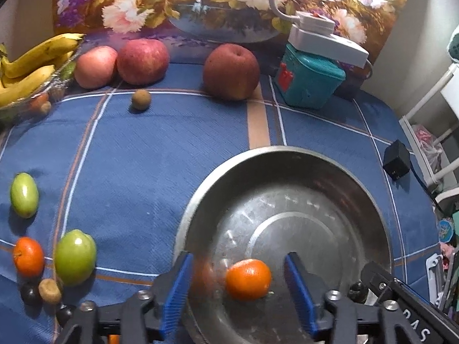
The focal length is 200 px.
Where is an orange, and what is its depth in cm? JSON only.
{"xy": [248, 278], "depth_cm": 14.4}
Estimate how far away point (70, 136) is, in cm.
18.1
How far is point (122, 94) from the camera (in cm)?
21.6
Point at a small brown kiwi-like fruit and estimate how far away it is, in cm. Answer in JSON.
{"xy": [141, 99], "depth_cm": 19.9}
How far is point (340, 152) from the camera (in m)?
0.258
